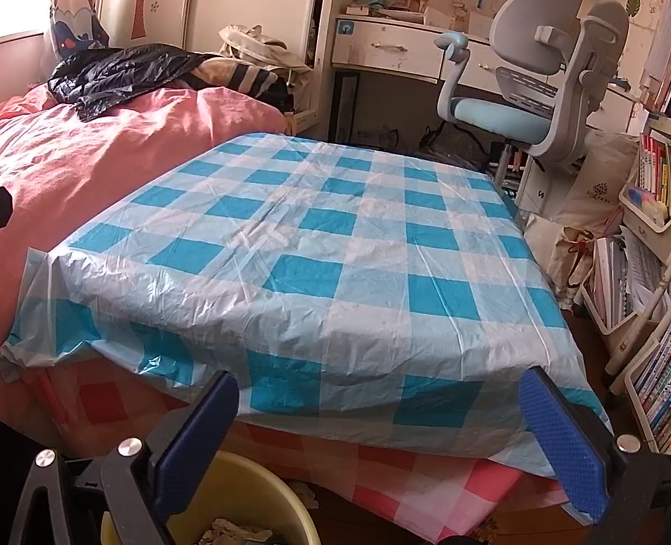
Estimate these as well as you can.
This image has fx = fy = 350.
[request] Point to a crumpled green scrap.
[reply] can't see any crumpled green scrap
[request] From the camera, how far is the yellow bin at <241, 485>, in metres? Digits only.
[reply] 0.328
